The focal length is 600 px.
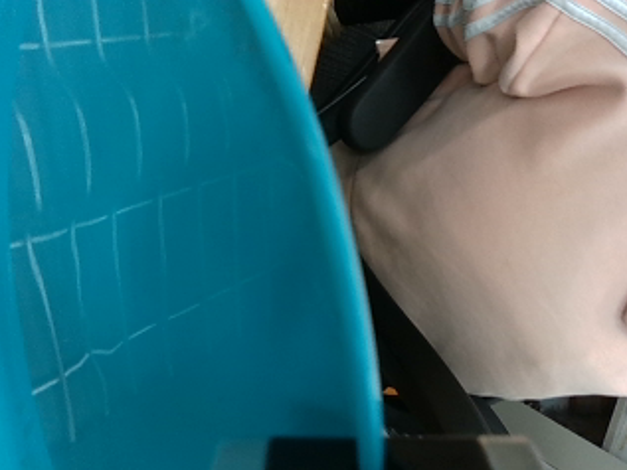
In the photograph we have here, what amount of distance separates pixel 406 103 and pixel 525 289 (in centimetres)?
22.7

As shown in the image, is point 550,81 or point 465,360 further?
point 465,360

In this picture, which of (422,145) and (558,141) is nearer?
(558,141)

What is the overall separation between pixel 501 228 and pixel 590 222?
68 millimetres

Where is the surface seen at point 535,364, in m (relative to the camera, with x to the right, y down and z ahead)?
(0.202, 0.118, 0.552)

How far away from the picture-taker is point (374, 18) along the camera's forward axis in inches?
36.01

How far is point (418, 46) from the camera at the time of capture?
610mm

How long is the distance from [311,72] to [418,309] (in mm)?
278

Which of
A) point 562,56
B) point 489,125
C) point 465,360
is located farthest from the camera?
point 465,360

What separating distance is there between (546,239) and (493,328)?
0.352 feet

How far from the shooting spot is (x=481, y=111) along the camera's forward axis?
1.727 feet

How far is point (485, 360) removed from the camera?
58.2 cm

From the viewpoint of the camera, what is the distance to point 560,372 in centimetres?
54.7

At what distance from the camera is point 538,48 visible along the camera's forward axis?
0.460m

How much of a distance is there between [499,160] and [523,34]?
9.9 centimetres

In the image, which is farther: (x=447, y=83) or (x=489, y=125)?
(x=447, y=83)

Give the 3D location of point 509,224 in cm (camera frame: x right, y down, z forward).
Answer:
(16.1, -0.9, 49.7)

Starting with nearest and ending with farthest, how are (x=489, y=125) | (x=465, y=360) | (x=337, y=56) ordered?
1. (x=489, y=125)
2. (x=465, y=360)
3. (x=337, y=56)

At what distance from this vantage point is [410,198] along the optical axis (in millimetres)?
560

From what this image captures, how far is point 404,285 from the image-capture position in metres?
0.587

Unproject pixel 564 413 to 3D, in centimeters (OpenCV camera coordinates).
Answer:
(78.4, 55.9, 189.2)

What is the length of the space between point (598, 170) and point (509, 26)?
13.3 centimetres

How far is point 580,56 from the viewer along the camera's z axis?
0.449 metres
